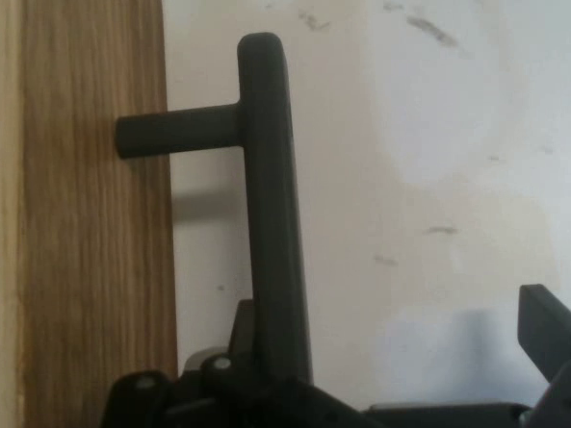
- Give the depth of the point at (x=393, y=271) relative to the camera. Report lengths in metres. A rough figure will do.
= 0.24
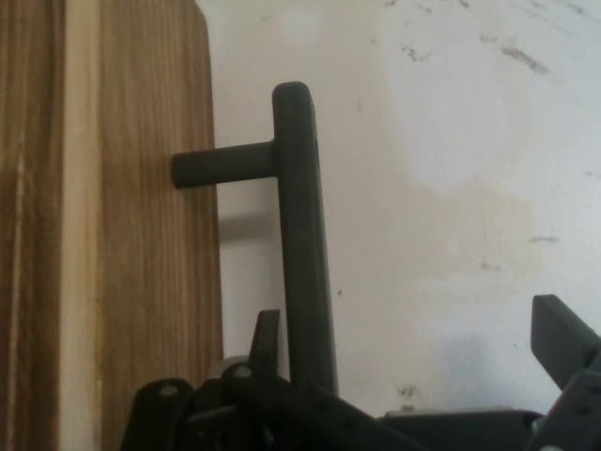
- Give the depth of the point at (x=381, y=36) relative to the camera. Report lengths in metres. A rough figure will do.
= 0.29
